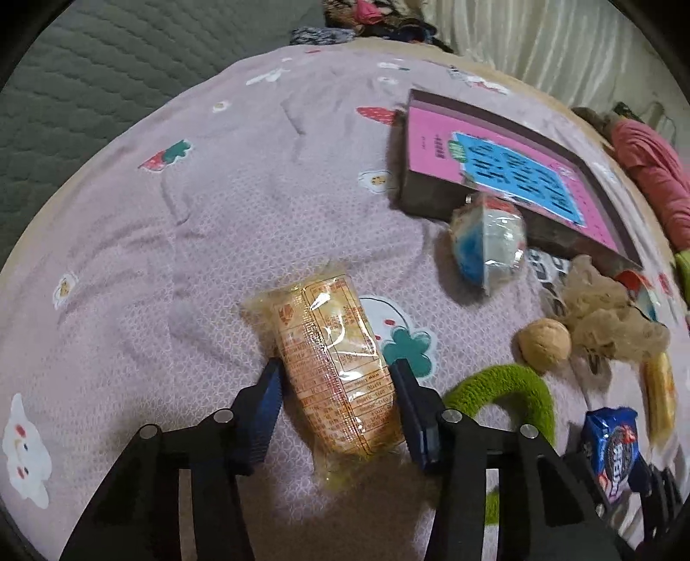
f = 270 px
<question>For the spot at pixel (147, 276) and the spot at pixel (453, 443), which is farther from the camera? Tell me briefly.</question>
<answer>That's the spot at pixel (147, 276).</answer>
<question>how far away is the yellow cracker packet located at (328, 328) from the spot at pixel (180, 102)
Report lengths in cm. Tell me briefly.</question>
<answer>45.0 centimetres or so.</answer>
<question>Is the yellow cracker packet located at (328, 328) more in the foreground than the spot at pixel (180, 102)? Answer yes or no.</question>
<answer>Yes.</answer>
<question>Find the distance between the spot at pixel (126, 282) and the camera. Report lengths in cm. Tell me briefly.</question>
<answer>13.8 centimetres.</answer>
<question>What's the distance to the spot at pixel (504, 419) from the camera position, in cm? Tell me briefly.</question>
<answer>The depth is 10.9 centimetres.</answer>
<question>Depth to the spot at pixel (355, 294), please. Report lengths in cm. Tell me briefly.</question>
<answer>Depth: 11.5 centimetres.</answer>
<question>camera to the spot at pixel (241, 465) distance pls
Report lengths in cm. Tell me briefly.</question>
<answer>6.1 centimetres from the camera.</answer>
